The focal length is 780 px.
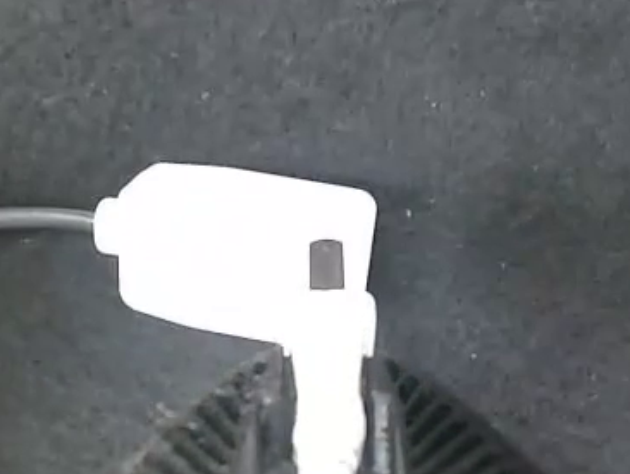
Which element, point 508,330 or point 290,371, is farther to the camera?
point 508,330

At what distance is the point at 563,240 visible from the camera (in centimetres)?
16.3

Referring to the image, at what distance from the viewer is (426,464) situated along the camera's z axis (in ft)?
0.332

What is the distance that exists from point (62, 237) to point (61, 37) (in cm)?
4.3

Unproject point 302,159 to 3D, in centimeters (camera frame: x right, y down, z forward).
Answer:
(-0.3, -1.6, 16.2)

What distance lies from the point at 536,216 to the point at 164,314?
3.13 inches

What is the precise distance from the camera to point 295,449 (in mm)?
124

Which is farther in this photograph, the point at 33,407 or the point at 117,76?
the point at 33,407

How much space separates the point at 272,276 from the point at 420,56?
0.051 meters

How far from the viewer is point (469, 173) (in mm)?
159

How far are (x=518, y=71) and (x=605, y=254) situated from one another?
0.145 ft

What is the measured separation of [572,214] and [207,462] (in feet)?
0.314

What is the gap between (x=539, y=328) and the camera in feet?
0.563

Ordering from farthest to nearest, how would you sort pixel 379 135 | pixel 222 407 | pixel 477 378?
pixel 477 378 > pixel 379 135 > pixel 222 407

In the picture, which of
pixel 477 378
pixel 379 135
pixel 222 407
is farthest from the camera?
pixel 477 378

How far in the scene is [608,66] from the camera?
0.147 metres

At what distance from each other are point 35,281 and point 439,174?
0.307ft

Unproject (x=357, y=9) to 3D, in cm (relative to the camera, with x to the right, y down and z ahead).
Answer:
(0.8, -4.3, 14.8)

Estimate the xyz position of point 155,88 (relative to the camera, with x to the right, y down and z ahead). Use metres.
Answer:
(-0.031, -0.029, 0.159)

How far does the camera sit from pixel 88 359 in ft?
0.617

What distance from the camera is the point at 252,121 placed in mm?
159

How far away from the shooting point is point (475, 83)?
15.1cm

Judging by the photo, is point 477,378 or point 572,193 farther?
point 477,378
